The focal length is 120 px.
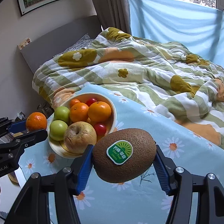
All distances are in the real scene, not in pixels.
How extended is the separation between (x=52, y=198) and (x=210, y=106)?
760 mm

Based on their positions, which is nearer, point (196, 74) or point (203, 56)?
point (196, 74)

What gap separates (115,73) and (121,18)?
0.970m

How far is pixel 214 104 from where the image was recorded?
1.553 ft

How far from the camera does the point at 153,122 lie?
0.283 metres

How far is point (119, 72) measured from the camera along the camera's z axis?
706 millimetres

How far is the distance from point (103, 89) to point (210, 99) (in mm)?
570

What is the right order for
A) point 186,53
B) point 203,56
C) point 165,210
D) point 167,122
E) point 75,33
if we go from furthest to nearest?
point 75,33, point 203,56, point 186,53, point 167,122, point 165,210

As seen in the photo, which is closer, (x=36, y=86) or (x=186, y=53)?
(x=186, y=53)

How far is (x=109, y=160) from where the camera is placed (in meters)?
0.088

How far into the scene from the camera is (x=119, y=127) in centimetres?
29.5

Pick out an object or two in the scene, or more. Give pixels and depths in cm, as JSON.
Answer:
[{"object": "bowl", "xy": [113, 110], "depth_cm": 28.4}, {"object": "wrinkled yellow apple", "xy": [79, 136], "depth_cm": 21.7}, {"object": "orange", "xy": [36, 121], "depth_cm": 14.1}, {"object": "brown kiwi", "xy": [137, 140], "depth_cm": 9.5}]

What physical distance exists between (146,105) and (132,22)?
130.8 centimetres

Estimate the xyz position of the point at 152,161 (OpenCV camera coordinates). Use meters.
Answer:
(0.036, 0.045, 0.093)

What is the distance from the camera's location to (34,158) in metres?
0.283

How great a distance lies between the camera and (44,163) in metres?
0.267

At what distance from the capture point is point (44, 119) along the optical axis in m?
0.154

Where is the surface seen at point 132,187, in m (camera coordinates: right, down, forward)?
(0.039, 0.154, 0.199)
